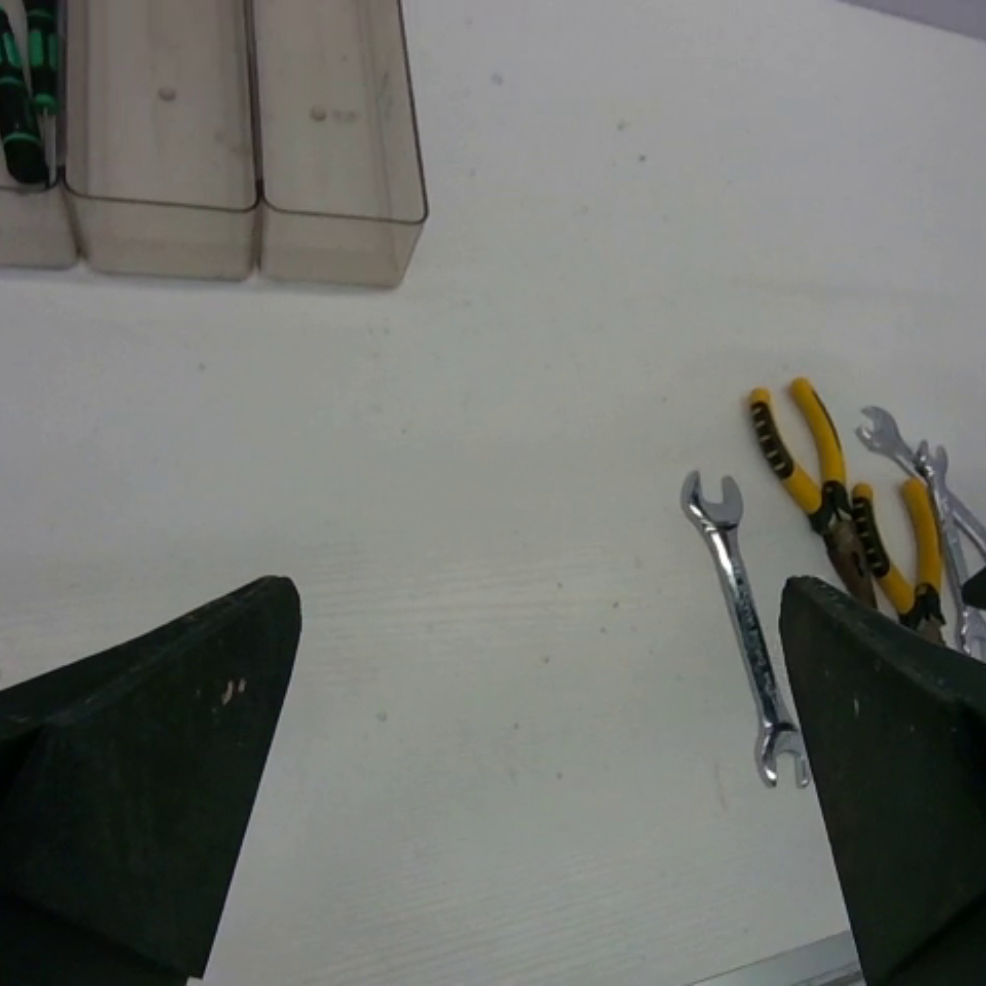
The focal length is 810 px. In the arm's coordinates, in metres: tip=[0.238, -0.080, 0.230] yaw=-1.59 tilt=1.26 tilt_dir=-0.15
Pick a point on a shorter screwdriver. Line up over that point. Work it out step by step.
Shorter screwdriver: at (17, 124)
Where the gripper would land: (351, 713)
Gap right in the picture: about -0.180 m
Gap up in the picture: about 0.264 m
Picture right, in the arm's axes = (cos(yaw), sin(yaw)) = (cos(-1.59), sin(-1.59)) = (-0.019, -1.000)
Picture up, in the arm's axes = (-sin(yaw), cos(yaw)) = (1.000, -0.019)
Move = gap right * picture right + gap up * picture up = -0.180 * (-0.019, -1.000) + 0.264 * (1.000, -0.019) = (0.267, 0.175) m
New position = tip + move = (0.238, -0.080) + (0.267, 0.175) = (0.505, 0.095) m
Length of the move = sqrt(0.267^2 + 0.175^2) = 0.319 m
Lined up before moving (within 0.02 m)? 0.319 >= 0.02, so no
